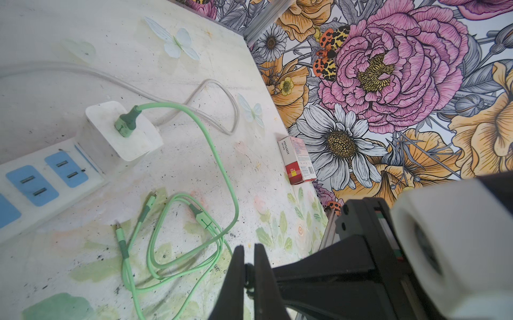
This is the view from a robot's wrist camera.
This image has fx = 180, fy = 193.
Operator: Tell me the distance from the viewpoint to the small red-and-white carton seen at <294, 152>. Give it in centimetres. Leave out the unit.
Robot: 53.4
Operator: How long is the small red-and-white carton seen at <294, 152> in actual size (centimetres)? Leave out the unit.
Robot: 13.4
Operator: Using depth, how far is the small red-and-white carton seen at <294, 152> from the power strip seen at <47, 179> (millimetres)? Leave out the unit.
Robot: 487
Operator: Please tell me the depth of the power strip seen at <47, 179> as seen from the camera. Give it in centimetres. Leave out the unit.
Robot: 15.7
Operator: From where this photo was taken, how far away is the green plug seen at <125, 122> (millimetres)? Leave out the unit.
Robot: 163
